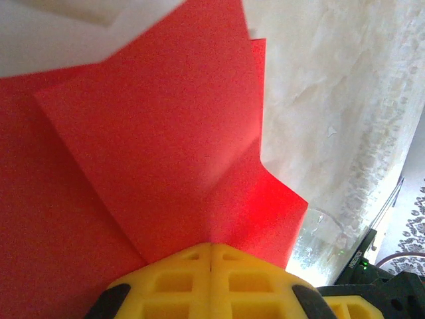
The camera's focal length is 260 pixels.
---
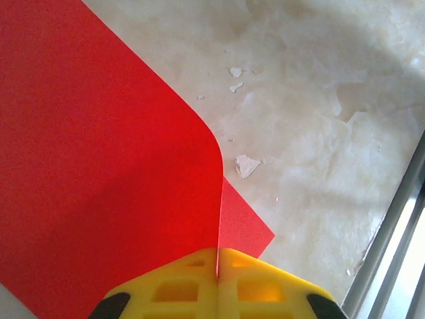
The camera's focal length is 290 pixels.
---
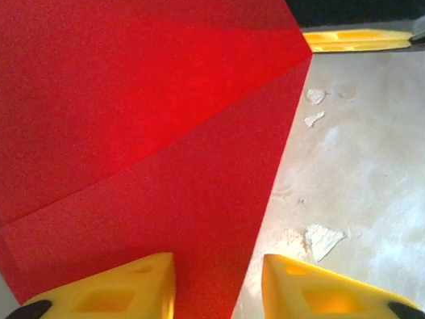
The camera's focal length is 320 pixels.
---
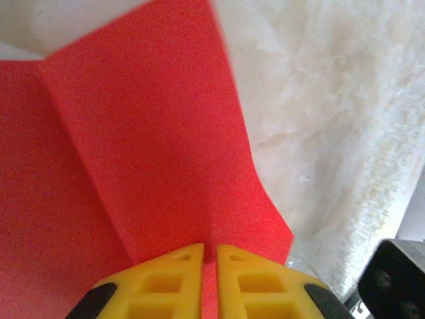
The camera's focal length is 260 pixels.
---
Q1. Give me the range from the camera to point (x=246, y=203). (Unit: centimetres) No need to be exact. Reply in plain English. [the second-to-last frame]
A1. Roughly 9 centimetres from the viewpoint.

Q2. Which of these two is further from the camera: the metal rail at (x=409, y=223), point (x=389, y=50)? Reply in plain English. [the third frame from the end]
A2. Point (x=389, y=50) is further.

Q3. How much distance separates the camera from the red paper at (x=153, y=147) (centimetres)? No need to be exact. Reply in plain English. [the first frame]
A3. Maybe 6 centimetres.

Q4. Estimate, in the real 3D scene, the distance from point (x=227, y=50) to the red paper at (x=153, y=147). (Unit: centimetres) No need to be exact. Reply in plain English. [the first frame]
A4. Estimated: 3 centimetres.

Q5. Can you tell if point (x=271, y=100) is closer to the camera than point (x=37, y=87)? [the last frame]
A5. No

